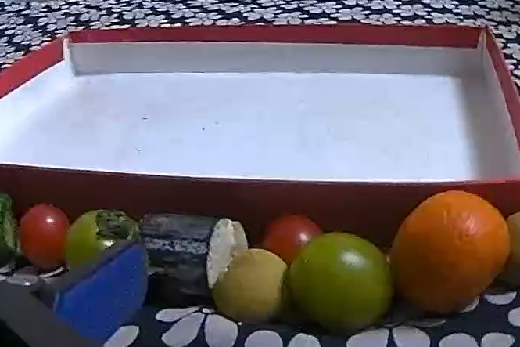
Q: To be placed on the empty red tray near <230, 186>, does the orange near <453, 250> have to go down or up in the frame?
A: up
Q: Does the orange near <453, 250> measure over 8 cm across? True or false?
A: false
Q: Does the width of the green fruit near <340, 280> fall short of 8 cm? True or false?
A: true
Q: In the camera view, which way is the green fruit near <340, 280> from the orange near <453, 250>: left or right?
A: left
